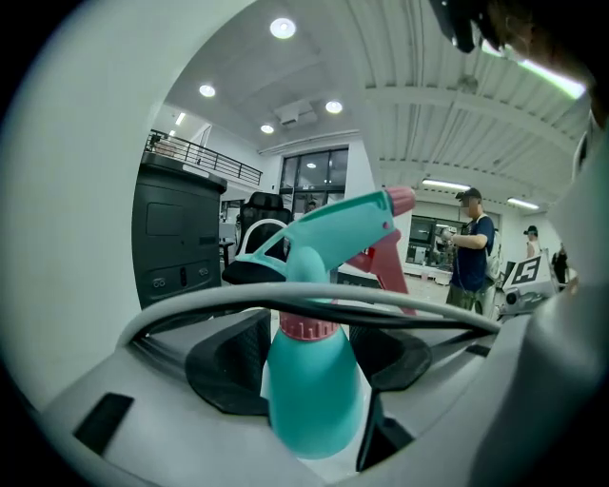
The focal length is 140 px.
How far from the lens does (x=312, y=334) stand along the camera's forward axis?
6.9cm

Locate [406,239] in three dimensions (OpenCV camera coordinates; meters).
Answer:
(3.312, -0.098, 4.225)

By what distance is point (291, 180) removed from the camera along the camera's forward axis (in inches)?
254.04

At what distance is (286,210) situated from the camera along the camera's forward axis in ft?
4.779

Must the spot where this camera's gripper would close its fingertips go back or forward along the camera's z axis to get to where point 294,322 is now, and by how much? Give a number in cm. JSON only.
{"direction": "back", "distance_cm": 3.9}

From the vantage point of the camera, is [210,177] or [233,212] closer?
[210,177]

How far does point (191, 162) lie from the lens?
398.1 centimetres

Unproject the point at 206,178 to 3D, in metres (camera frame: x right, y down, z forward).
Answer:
(-0.426, -0.273, 0.511)

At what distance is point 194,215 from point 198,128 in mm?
6289

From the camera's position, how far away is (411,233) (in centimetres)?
423.9

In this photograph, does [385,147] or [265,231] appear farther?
[385,147]

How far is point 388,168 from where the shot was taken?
2.982 metres

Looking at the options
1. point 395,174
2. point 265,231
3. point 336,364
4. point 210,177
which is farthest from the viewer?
point 395,174

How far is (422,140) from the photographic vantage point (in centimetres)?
168.7

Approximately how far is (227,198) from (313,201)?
4.042 meters

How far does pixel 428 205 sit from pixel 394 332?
560.6cm

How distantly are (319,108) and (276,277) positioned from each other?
215.25 inches

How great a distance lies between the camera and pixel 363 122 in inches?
59.40

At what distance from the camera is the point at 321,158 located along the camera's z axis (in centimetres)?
566.6

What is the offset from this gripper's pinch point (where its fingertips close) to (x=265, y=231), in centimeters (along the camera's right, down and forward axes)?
(-42.0, -15.7, 126.3)

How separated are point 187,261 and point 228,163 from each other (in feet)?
21.281

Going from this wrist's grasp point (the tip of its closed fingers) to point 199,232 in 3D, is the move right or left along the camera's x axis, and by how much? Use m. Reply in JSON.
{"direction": "left", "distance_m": 0.511}

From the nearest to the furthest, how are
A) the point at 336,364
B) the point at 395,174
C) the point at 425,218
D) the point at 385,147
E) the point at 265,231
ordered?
the point at 336,364
the point at 265,231
the point at 385,147
the point at 395,174
the point at 425,218

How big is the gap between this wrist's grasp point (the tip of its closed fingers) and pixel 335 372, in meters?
0.052

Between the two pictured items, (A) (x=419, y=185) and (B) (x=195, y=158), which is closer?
(A) (x=419, y=185)

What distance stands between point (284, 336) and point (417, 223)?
18.065 ft

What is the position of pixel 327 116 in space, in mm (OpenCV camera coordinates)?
(727, -4427, 4073)
